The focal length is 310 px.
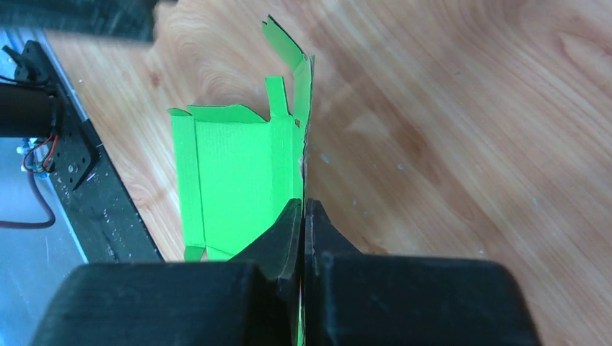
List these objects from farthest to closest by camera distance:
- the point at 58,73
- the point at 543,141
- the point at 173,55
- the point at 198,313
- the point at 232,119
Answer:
the point at 58,73 → the point at 173,55 → the point at 232,119 → the point at 543,141 → the point at 198,313

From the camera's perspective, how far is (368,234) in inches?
8.48

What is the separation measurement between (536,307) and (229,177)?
224 mm

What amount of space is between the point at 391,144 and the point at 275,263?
0.149m

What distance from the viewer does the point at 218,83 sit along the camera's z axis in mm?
268

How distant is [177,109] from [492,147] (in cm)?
24.0

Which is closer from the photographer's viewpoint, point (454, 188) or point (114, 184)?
point (454, 188)

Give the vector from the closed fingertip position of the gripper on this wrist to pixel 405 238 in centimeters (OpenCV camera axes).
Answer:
(7.4, 2.6, 5.4)

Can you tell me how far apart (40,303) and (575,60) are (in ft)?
2.157

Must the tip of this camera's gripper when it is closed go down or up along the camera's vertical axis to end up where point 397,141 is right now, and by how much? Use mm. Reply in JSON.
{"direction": "up", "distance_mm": 37}

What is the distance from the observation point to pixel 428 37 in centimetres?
18.7

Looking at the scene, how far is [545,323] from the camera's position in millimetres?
171

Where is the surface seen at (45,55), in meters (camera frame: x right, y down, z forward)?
(-0.331, -0.150, 0.395)

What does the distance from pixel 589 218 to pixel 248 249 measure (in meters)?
0.178

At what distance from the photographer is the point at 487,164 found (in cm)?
17.8

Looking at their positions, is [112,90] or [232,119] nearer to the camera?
[232,119]

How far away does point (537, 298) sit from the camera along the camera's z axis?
17.2 centimetres

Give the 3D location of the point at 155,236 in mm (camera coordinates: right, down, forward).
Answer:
(-155, 69, 324)

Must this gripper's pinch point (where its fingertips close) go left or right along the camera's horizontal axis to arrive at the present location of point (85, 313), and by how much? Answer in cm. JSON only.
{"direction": "left", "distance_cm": 1.6}

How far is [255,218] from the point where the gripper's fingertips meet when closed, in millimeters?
112

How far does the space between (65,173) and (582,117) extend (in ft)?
1.633

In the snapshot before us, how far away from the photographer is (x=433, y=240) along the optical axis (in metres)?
0.195

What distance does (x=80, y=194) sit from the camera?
378mm

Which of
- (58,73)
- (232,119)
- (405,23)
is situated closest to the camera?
(405,23)

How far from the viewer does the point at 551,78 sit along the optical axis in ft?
0.528

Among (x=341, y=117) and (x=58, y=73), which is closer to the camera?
(x=341, y=117)

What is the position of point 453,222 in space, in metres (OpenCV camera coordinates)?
(0.092, 0.031, 0.189)
